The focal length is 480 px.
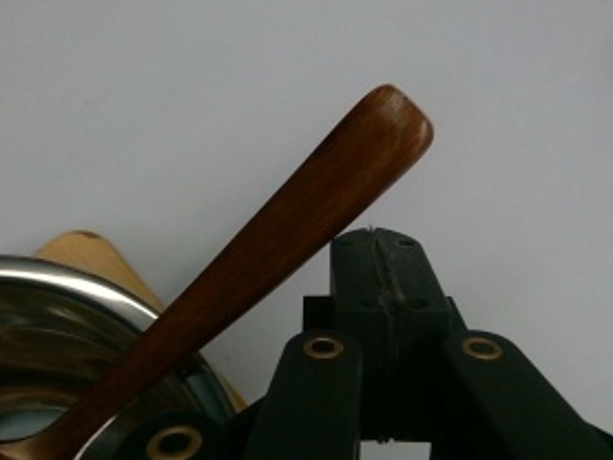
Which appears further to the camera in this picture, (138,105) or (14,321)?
(138,105)

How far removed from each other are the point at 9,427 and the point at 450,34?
0.224m

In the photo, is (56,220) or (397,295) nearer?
(397,295)

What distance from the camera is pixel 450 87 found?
0.203 m

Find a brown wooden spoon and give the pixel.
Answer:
(282, 259)

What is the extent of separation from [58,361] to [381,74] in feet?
0.524

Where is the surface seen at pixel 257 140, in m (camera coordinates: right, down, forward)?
(-0.019, -0.035, 0.191)

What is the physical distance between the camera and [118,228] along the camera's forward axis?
0.176 metres

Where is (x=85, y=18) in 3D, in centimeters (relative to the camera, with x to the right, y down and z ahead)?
(-9.5, -9.1, 21.2)

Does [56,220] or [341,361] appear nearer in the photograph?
[341,361]

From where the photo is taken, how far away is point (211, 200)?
180 mm

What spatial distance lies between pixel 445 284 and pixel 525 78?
0.339 ft

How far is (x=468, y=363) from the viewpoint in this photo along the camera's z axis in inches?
2.65

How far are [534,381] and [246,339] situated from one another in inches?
4.41

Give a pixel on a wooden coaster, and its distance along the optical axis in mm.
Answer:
[98,255], 168 mm

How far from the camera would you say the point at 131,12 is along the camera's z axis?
0.214 metres

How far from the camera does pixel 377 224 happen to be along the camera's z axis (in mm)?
179

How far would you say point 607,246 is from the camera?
0.579ft

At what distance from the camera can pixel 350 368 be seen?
0.220 ft
